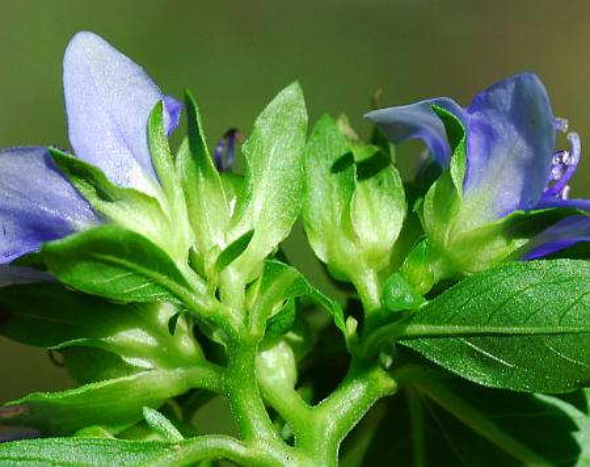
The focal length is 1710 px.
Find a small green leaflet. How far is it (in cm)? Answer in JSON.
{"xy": [202, 185], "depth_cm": 10.3}
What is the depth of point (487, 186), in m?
0.105
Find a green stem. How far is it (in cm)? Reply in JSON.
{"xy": [247, 394], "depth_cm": 9.9}
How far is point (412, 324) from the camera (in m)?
0.101
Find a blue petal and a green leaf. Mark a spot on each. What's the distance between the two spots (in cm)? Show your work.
Blue petal: at (110, 110), depth ≈ 10.2 cm
Green leaf: at (270, 180), depth ≈ 10.4 cm
Difference across the image ≈ 1.0 cm
Depth difference = 10.4 - 10.2 = 0.2 cm
Straight-line distance = sqrt(difference across the image^2 + depth difference^2) = sqrt(1.0^2 + 0.2^2) = 1.0 cm
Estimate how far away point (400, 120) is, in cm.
10.9
